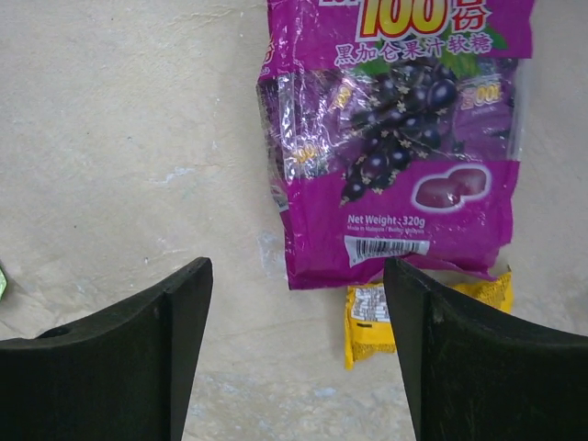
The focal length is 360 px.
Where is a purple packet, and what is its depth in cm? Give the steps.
Position in the image: (392, 107)
Edges: (267, 144), (519, 144)
Size in the image = 519 - 267 = 252 px
Real size ≈ 13.0 cm
Distance from the camera = focal length · real size / size in the image = 360 · 13.0 / 252 = 18.6 cm
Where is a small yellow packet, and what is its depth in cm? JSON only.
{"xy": [368, 330], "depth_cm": 23.3}
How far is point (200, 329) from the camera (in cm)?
13.4
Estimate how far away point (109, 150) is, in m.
0.228
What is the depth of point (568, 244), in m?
0.258
